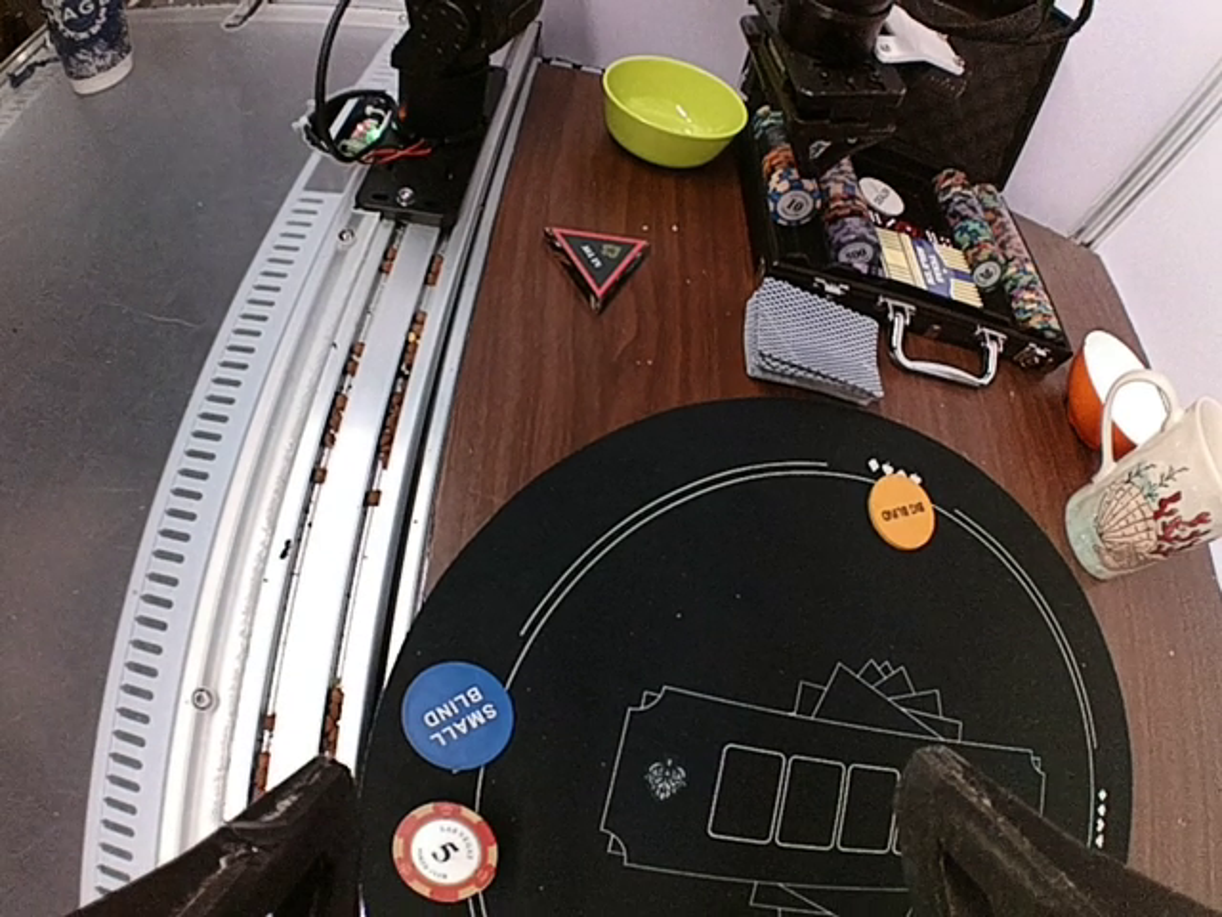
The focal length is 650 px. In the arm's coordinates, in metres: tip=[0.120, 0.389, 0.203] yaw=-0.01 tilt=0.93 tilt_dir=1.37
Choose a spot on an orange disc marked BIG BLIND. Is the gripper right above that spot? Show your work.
Orange disc marked BIG BLIND: pixel (902, 507)
Where the gripper would land: (521, 786)
Gap right in the picture: about 0.220 m
Gap up in the picture: about 0.149 m
Picture right, in the arm's axes = (cos(yaw), sin(yaw)) = (cos(-0.01), sin(-0.01)) = (1.000, -0.010)
Picture up, in the arm's axes = (-sin(yaw), cos(yaw)) = (0.010, 1.000)
Move = gap right * picture right + gap up * picture up = 0.220 * (1.000, -0.010) + 0.149 * (0.010, 1.000) = (0.221, 0.147) m
Target = tip + move = (0.120, 0.389) + (0.221, 0.147) = (0.341, 0.536) m
Distance to move = sqrt(0.221^2 + 0.147^2) = 0.265 m
Lined up (within 0.02 m)? 0.265 >= 0.02, so no
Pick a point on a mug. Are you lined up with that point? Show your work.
Mug: pixel (1152, 505)
Where the gripper would land: (521, 786)
Gap right in the picture: about 0.386 m
Gap up in the picture: about 0.126 m
Picture right, in the arm's axes = (cos(yaw), sin(yaw)) = (cos(-0.01), sin(-0.01)) = (1.000, -0.010)
Picture up, in the arm's axes = (-sin(yaw), cos(yaw)) = (0.010, 1.000)
Move = gap right * picture right + gap up * picture up = 0.386 * (1.000, -0.010) + 0.126 * (0.010, 1.000) = (0.387, 0.122) m
Target = tip + move = (0.120, 0.389) + (0.387, 0.122) = (0.507, 0.511) m
Distance to move = sqrt(0.387^2 + 0.122^2) = 0.406 m
Lined up (within 0.02 m)? 0.406 >= 0.02, so no
